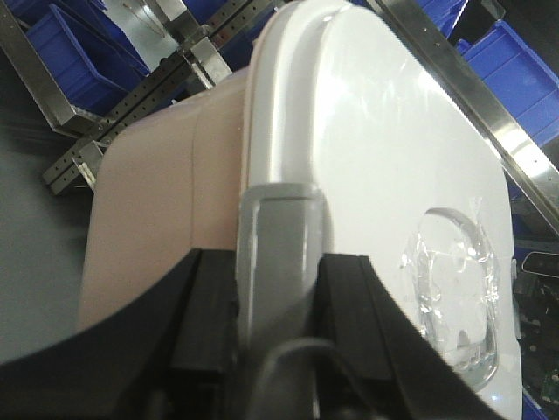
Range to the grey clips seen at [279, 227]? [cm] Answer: Approx. 10.6 cm.
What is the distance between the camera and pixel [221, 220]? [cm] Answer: Approx. 14.0 cm.
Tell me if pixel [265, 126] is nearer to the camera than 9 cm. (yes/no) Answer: No.
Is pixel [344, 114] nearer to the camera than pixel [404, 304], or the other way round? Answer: Pixel [344, 114].
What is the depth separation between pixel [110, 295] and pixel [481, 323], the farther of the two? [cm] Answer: Approx. 7.2 cm.
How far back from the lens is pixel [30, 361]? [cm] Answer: Approx. 6.2 cm.
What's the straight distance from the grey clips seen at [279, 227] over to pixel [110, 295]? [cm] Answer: Approx. 9.0 cm.
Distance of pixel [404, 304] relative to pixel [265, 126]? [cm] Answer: Approx. 9.6 cm.
